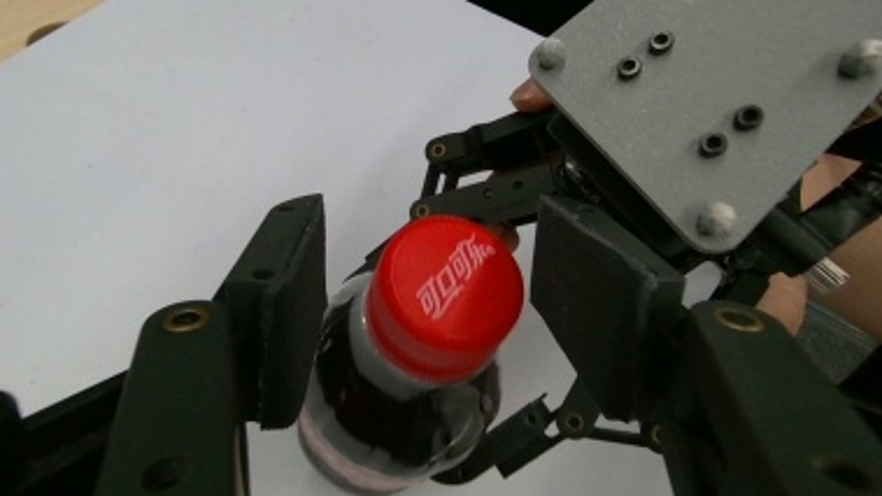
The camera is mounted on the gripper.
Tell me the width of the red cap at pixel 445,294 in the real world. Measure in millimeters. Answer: About 30 mm, judging by the image.
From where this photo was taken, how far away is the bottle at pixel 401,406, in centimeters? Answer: Somewhere near 12.6 cm.
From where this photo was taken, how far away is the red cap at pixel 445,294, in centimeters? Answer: Somewhere near 10.3 cm.
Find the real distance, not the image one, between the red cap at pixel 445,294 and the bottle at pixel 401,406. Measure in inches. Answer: ~1.6 in
